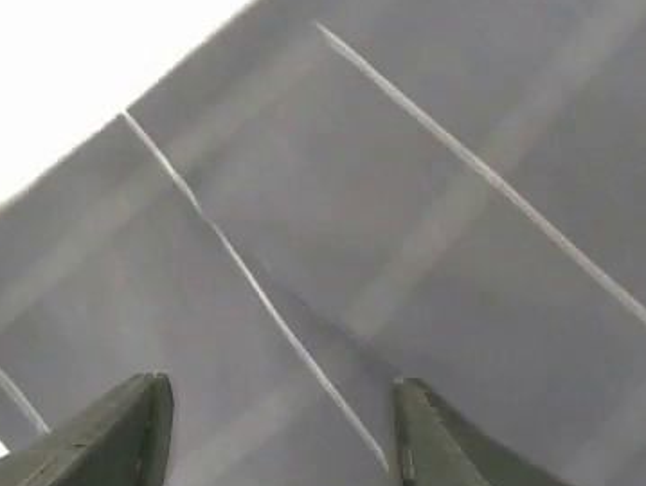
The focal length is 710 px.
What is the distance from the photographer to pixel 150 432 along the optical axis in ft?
0.454

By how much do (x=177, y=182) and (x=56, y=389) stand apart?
86 mm

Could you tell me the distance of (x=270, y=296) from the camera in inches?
9.19

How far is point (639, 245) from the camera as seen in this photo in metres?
0.221

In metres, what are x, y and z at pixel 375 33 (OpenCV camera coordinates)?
(0.016, -0.065, 0.225)

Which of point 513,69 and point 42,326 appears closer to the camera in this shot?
point 513,69

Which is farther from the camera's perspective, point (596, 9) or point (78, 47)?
point (78, 47)

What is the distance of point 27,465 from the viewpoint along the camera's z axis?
0.300 feet

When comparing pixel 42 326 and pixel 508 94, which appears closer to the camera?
pixel 508 94

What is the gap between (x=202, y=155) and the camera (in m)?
0.234

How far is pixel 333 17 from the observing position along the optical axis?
0.226m

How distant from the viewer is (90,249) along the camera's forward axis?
239mm

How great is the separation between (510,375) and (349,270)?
0.062m

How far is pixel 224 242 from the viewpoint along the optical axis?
234mm

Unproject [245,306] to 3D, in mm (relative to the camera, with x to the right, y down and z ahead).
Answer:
(-26, 22, 234)

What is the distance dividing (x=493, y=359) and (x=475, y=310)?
0.017 meters

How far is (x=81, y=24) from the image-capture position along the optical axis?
0.779ft

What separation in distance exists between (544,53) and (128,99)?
133mm

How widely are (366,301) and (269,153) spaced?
5.7cm

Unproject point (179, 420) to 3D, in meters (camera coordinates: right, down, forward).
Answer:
(-0.050, 0.061, 0.239)

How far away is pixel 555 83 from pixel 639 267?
0.204 ft
